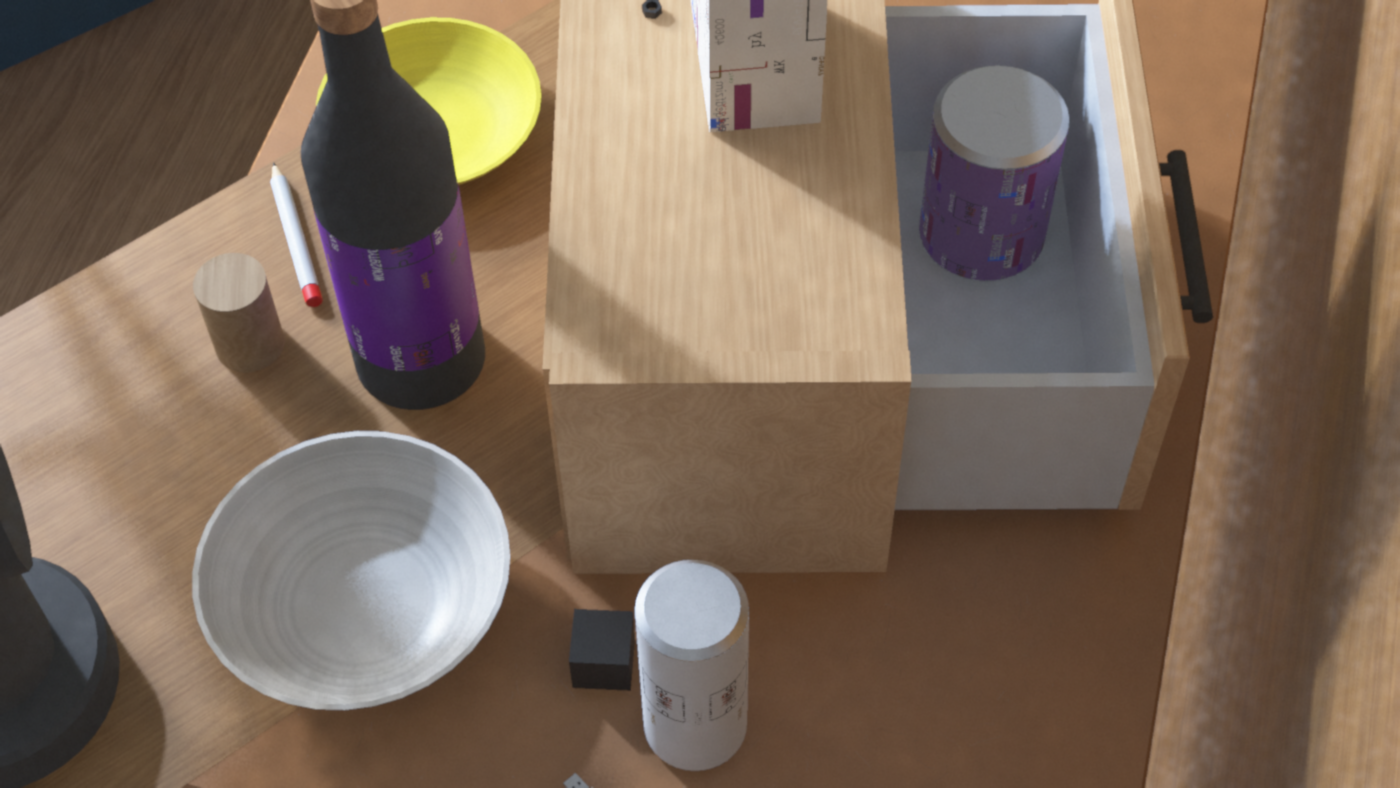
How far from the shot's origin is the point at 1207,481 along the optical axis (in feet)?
5.93

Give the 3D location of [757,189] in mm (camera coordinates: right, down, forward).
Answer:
(29, -102, 1046)

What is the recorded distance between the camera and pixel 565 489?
106.2 cm

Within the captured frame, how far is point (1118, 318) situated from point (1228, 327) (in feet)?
2.88

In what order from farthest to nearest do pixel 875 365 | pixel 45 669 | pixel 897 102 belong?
pixel 897 102 → pixel 45 669 → pixel 875 365

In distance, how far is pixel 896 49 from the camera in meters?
1.20

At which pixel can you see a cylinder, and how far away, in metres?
[239, 312], 1.164 metres

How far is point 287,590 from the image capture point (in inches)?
44.37

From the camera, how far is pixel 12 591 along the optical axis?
101.3 cm

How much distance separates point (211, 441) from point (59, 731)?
0.20 metres

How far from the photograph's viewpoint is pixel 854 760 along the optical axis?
107.5cm

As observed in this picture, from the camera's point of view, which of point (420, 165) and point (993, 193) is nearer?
point (420, 165)

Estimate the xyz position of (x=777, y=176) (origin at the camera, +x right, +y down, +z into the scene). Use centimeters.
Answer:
(3.9, -10.9, 105.0)

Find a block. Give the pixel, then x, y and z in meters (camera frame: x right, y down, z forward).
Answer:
[602,649], at (-0.050, 0.131, 1.077)

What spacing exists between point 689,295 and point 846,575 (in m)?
0.21

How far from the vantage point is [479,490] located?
43.94 inches

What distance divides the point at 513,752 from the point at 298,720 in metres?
0.11

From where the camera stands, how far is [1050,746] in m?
1.08
